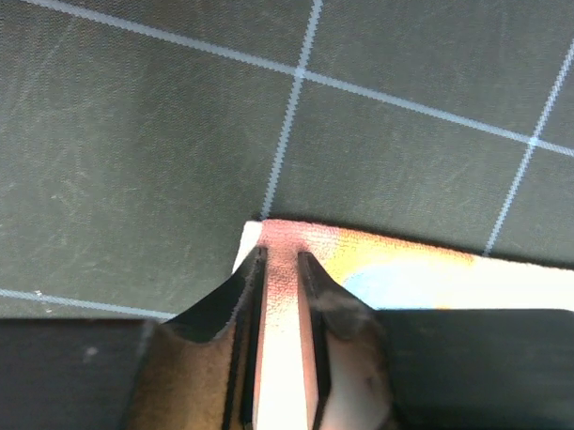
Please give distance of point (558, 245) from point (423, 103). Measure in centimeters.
The vector from point (558, 245) to point (423, 103) has a length of 10cm.
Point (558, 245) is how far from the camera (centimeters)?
Point (558, 245) has a depth from the camera of 17cm.
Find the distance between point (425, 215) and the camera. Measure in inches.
In camera coordinates, point (425, 215) has a depth of 6in.
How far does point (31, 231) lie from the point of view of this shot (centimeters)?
The distance from the camera to point (31, 231) is 14cm.
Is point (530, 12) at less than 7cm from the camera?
no
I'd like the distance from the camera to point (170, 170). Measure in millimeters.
The distance from the camera to point (170, 170) is 139mm.
